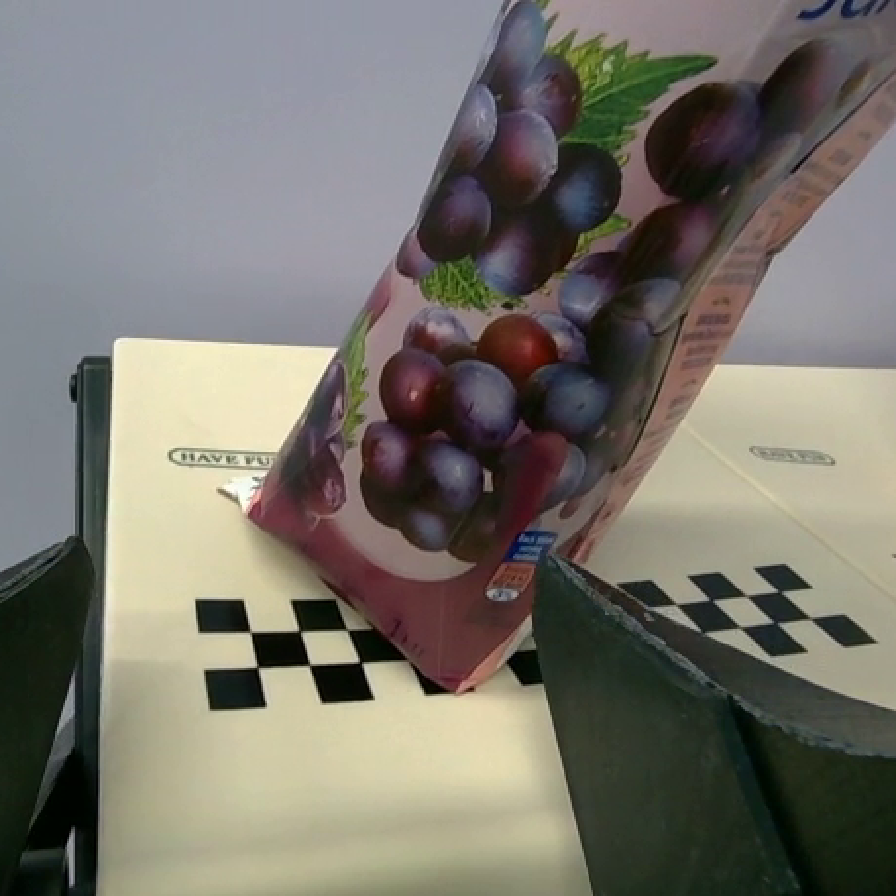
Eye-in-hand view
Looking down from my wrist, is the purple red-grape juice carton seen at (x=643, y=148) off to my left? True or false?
false

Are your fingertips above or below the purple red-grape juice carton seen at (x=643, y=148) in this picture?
below

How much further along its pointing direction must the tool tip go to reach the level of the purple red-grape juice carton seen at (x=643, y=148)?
~34 mm

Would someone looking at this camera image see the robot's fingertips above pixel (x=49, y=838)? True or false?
true

